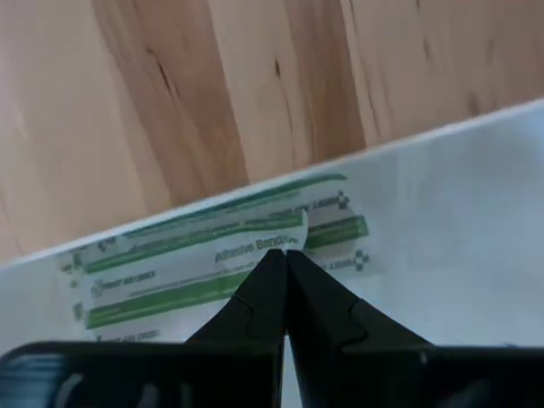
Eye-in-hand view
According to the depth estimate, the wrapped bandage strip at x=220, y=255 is 14.6 cm from the camera.
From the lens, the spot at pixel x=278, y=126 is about 13.6 cm away.
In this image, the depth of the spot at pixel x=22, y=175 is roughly 15.5 cm.
